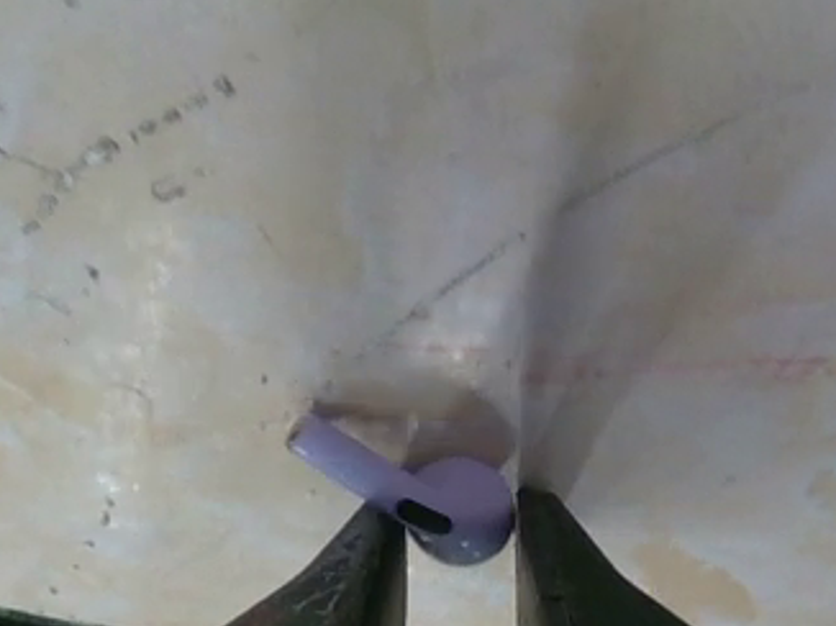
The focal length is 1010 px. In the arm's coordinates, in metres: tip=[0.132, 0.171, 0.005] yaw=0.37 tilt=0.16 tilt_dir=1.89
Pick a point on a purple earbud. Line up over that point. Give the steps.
Purple earbud: at (452, 506)
Spot straight below the gripper: (464, 504)
Error right in the image ≈ -0.002 m
Error up in the image ≈ 0.009 m
Image right, in the arm's axes = (cos(yaw), sin(yaw)) = (cos(0.37), sin(0.37)) = (0.932, 0.362)
Image up, in the arm's axes = (-sin(yaw), cos(yaw)) = (-0.362, 0.932)
Move = error right × image right + error up × image up = -0.002 × (0.932, 0.362) + 0.009 × (-0.362, 0.932) = (-0.005, 0.008) m
Target = tip + move = (0.132, 0.171) + (-0.005, 0.008) = (0.127, 0.179) m
Distance to move = √((-0.005)² + 0.008²) = 0.009 m
Lined up already (within 0.02 m)? 0.009 < 0.02, so yes
